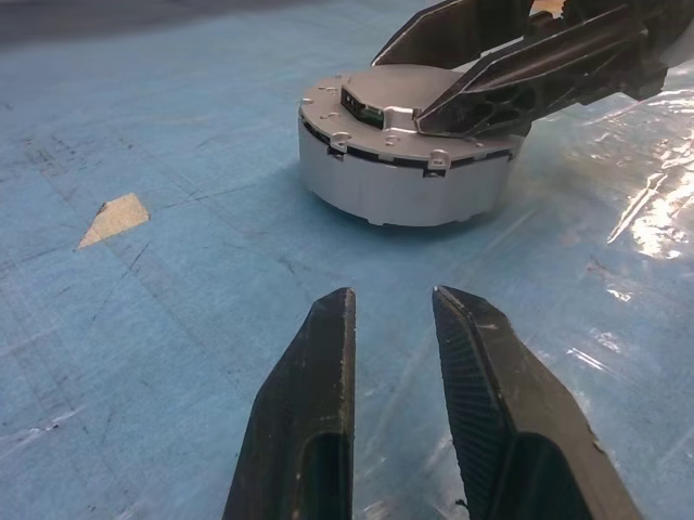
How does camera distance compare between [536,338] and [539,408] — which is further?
[536,338]

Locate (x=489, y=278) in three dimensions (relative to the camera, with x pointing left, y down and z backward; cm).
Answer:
(-5.0, 0.5, -15.4)

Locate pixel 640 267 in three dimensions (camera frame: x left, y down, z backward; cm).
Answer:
(-11.1, 0.1, -16.2)

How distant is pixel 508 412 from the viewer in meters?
0.061

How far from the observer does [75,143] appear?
22.3cm

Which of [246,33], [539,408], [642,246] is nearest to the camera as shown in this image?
[539,408]

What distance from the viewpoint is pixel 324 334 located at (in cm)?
7.9

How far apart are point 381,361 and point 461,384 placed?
0.047 metres

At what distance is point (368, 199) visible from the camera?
0.510 ft

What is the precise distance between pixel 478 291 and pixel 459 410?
0.244 feet

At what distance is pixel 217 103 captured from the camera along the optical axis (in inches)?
10.56

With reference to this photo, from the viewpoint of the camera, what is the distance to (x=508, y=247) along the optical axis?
168mm

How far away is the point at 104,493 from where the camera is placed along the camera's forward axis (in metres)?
0.095

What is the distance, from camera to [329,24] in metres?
0.446

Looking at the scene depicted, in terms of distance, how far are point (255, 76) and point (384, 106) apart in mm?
198

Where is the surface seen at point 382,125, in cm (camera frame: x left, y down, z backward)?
(-1.2, -5.0, -15.3)

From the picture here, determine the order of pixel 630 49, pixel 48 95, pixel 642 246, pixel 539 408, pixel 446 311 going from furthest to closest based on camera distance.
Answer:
pixel 48 95 > pixel 642 246 > pixel 630 49 > pixel 446 311 > pixel 539 408

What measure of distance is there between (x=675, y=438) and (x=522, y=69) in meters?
0.114

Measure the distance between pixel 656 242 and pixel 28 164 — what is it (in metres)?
0.289

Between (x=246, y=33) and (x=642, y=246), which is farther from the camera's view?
(x=246, y=33)

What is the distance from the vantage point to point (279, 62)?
1.115 ft

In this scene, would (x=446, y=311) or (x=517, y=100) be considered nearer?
(x=446, y=311)

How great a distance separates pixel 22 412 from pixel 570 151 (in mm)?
262
